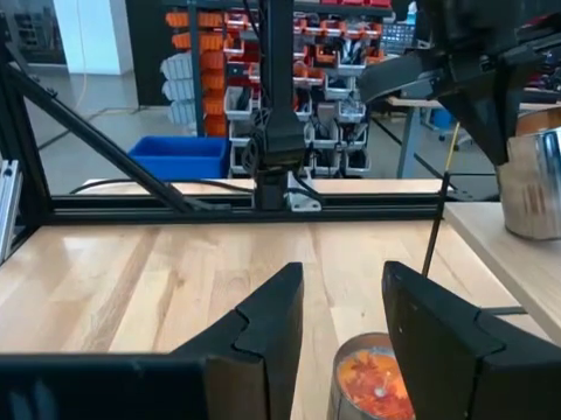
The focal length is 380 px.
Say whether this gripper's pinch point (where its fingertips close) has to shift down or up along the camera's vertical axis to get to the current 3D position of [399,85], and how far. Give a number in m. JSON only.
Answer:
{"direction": "up", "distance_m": 0.109}

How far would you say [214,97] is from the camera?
2520 mm

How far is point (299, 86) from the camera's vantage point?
208.7 centimetres

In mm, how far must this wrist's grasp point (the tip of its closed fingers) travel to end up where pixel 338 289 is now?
382

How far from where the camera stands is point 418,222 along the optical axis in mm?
638

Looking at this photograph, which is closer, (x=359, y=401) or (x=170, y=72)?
(x=359, y=401)

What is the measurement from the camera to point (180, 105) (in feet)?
8.603

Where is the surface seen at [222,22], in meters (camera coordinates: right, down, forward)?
(-0.343, -1.129, 2.295)

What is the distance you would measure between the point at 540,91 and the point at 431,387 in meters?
2.703

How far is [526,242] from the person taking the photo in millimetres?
304

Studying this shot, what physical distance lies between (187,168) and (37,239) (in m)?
1.597

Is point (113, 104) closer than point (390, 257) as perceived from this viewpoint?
No

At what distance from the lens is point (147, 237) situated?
58.4cm

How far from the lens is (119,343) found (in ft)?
1.302

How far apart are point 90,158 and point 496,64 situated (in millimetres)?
3218

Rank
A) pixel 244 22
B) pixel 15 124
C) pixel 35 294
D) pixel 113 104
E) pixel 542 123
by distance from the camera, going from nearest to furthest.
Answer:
pixel 542 123
pixel 35 294
pixel 15 124
pixel 244 22
pixel 113 104

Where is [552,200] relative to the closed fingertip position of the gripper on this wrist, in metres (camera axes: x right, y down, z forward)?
(0.193, -0.027, 0.169)

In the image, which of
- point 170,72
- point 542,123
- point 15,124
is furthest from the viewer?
point 170,72

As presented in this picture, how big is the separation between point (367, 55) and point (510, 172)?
196.9 cm

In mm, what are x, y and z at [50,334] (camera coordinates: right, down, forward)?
(-240, 131, 409)

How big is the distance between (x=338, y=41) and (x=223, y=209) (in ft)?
5.603

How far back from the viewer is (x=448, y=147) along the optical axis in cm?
379.0

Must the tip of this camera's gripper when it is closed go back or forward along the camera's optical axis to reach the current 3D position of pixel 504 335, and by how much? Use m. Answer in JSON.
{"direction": "back", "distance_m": 0.047}

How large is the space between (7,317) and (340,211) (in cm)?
46.3

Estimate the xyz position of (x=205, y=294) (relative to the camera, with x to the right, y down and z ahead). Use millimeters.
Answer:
(-91, 103, 467)

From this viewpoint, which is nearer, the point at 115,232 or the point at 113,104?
the point at 115,232

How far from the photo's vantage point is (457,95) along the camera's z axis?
28.3 centimetres
